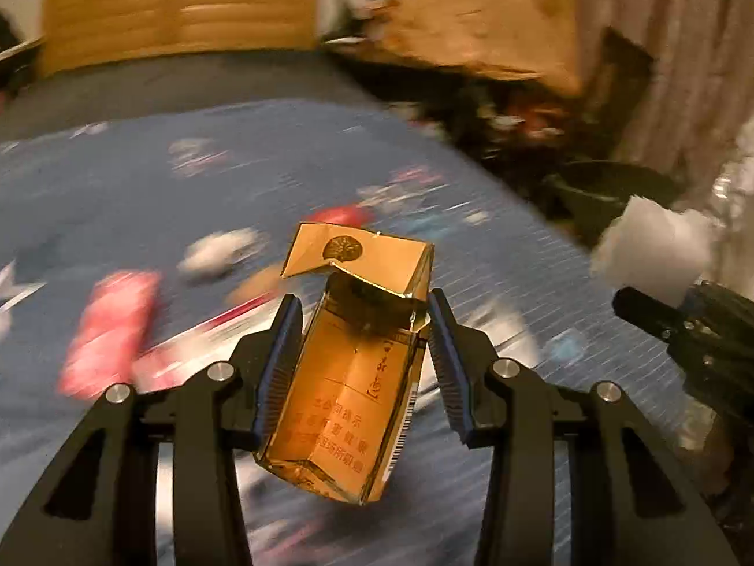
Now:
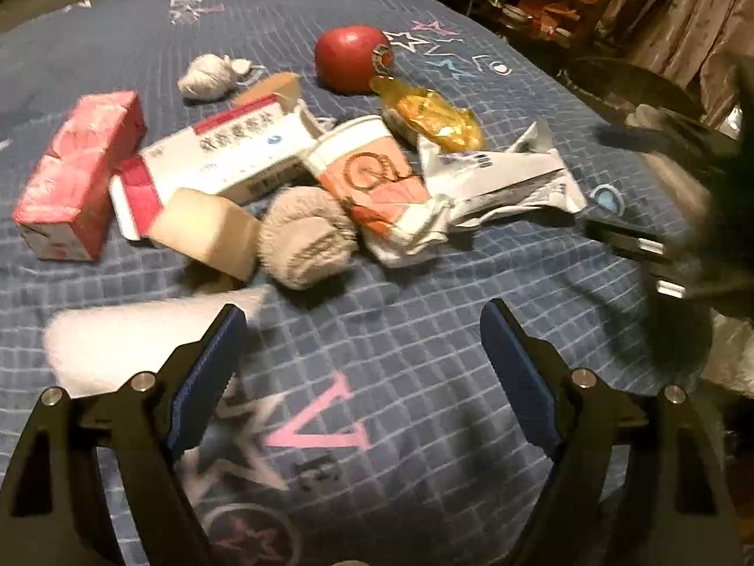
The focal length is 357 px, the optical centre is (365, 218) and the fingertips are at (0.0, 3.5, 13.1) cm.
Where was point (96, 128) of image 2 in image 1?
[123, 310]
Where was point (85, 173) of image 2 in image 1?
[118, 354]
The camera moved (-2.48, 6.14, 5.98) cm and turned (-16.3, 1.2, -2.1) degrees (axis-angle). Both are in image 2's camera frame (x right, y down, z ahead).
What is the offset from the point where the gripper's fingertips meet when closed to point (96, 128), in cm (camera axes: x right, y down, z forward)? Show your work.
Same point in image 1: (123, 310)
Lens distortion: too large to triangulate
Depth by eye ≈ 18.5 cm
Right of the camera ≈ -18.2 cm
Down from the camera ≈ -6.1 cm
Offset = (right, down, depth) - fingertips = (-18.2, -6.1, 18.5) - (0.0, 3.5, 13.1) = (-18.2, -9.6, 5.4) cm
Would closing now pinch that exact spot? no
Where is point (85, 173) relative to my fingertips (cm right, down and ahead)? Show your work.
Same point in image 1: (118, 354)
Lens distortion: too large to triangulate
Depth by eye ≈ 16.1 cm
Right of the camera ≈ -16.5 cm
Down from the camera ≈ -2.6 cm
Offset = (right, down, depth) - fingertips = (-16.5, -2.6, 16.1) - (0.0, 3.5, 13.1) = (-16.5, -6.1, 3.0) cm
Would closing now pinch that exact spot? no
